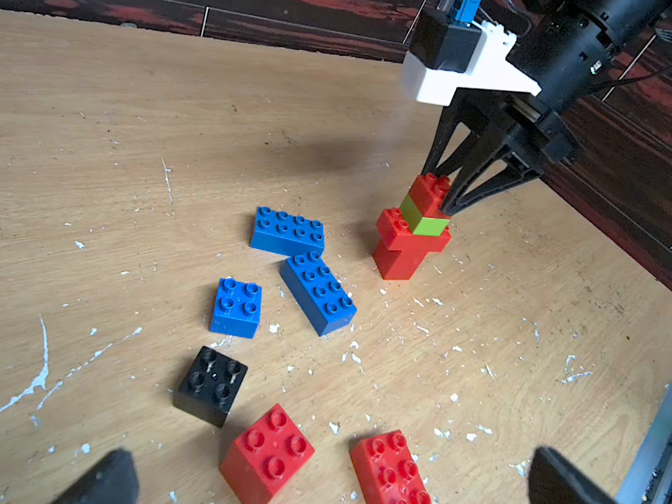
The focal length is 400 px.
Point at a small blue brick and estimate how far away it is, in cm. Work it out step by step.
Position in the image: (315, 287)
Edge pixels: (296, 255), (341, 326)
Span in pixels = sqrt((341 - 296)**2 + (326 - 255)**2) = 84 px
Physical span ~ 6.3 cm
Depth = focal length * physical span / span in pixels = 400 * 6.3 / 84 = 30.0 cm
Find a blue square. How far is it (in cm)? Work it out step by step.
Position in the image: (235, 320)
Edge pixels: (214, 303), (259, 312)
Span in pixels = sqrt((259 - 214)**2 + (312 - 303)**2) = 46 px
Physical span ~ 3.1 cm
Depth = focal length * physical span / span in pixels = 400 * 3.1 / 46 = 27.0 cm
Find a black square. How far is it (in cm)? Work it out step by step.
Position in the image: (207, 390)
Edge pixels: (186, 374), (235, 397)
Span in pixels = sqrt((235 - 186)**2 + (397 - 374)**2) = 54 px
Physical span ~ 3.1 cm
Depth = focal length * physical span / span in pixels = 400 * 3.1 / 54 = 23.0 cm
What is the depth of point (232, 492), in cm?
22.0
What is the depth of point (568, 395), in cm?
37.4
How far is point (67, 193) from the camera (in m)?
0.311
